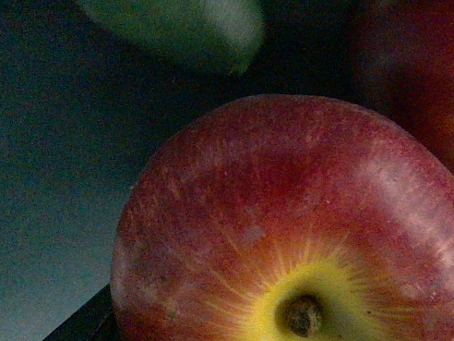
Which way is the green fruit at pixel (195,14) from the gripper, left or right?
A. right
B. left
B. left
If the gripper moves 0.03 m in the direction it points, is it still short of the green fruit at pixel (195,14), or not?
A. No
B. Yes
B. Yes
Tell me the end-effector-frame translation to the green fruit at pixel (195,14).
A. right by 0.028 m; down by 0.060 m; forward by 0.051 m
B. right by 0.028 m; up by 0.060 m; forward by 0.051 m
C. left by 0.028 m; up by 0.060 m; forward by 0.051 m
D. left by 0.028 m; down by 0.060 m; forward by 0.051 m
C. left by 0.028 m; up by 0.060 m; forward by 0.051 m
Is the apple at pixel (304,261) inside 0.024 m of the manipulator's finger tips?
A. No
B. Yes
A. No
